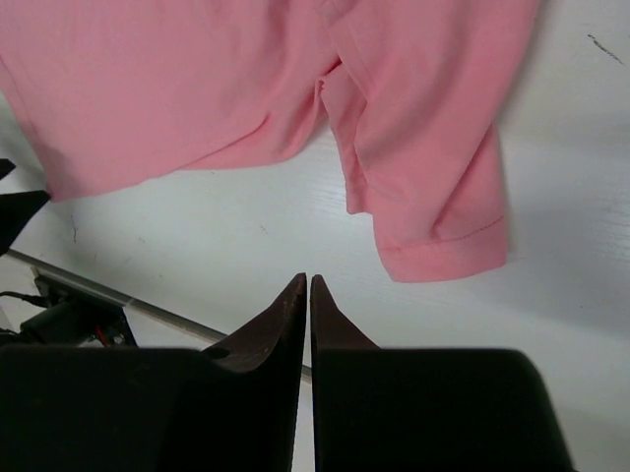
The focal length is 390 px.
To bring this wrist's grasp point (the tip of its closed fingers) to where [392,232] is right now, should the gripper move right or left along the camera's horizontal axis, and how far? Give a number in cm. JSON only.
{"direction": "right", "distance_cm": 4.7}

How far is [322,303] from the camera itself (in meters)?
0.113

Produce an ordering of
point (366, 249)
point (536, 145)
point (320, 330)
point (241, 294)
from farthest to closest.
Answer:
1. point (241, 294)
2. point (366, 249)
3. point (536, 145)
4. point (320, 330)

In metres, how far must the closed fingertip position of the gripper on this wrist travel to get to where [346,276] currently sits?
0.122

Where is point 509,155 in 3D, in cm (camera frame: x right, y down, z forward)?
(9.0, -3.7, 18.6)

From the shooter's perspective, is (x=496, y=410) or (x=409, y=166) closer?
(x=496, y=410)

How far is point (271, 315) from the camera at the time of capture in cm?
10.2

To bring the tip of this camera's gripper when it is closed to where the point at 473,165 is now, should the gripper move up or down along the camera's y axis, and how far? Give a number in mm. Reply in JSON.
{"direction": "up", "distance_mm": 53}

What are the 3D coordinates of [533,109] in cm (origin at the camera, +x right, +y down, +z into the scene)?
(9.4, -5.6, 17.3)

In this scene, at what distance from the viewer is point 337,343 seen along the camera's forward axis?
3.27 inches

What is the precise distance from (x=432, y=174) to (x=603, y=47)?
3.43 inches

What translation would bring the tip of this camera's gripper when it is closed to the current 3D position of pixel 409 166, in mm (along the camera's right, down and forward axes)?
(53, -56, 63)

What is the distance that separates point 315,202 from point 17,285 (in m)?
0.592

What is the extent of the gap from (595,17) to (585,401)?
0.201 metres

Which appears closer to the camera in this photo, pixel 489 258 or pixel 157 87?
pixel 489 258

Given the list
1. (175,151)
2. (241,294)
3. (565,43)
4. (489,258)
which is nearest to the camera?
(565,43)

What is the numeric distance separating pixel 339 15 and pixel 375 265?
0.147 m

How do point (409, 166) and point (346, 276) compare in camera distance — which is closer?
point (409, 166)

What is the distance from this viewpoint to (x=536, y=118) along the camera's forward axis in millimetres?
173

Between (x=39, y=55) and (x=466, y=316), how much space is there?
401 mm

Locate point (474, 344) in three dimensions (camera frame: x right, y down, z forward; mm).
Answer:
(95, 70, 241)

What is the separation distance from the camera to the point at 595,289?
0.192 meters

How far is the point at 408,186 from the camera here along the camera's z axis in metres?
0.217

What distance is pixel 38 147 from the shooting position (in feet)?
1.302

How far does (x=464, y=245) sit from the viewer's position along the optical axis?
0.706ft

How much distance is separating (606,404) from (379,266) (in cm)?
14.9

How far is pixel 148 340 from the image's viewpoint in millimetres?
448
